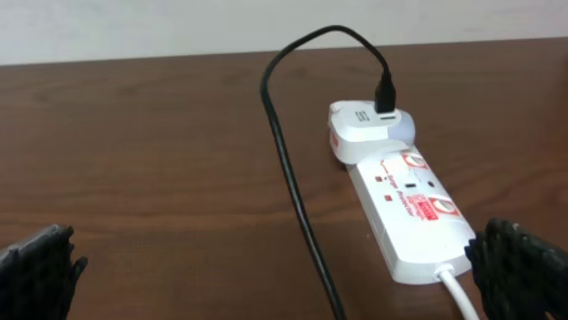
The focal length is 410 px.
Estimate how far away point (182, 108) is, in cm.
48.2
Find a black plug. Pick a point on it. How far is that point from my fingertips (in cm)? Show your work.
Where the fingertips would meet: at (263, 264), depth ≈ 9.5 cm
Black plug: at (386, 90), depth ≈ 34.9 cm
Forward = object depth - fingertip depth = 34.9 - 9.5 = 25.4 cm
Right of the fingertips ≈ 10.5 cm
Down from the fingertips ≈ -5.5 cm
Total distance = √(forward² + right² + down²) = √(25.4² + 10.5² + (-5.5)²) = 28.0 cm
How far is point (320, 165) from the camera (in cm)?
38.3
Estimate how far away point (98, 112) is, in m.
0.48
